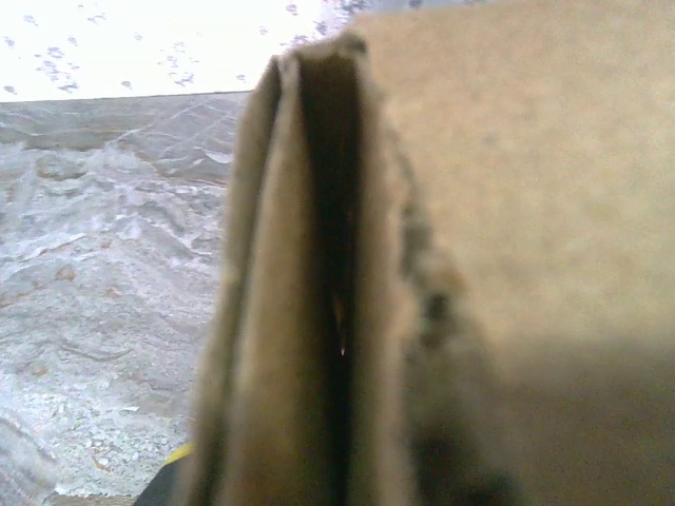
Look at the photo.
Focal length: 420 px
Query: How much is the distance from the surface at x=119, y=51 to the surface at x=94, y=33?
Result: 2.3 cm.
Query: how far away is the surface at x=91, y=320 from the camera in this shot
Result: 27.6 cm.
Query: Give the 3D distance separating the surface at x=119, y=82 and the surface at x=145, y=422.
Result: 34.6 cm.
Query: Are the camera and the surface at x=118, y=143 more than 70 cm apart? Write 1 for yes and 0 for no.
Result: 0
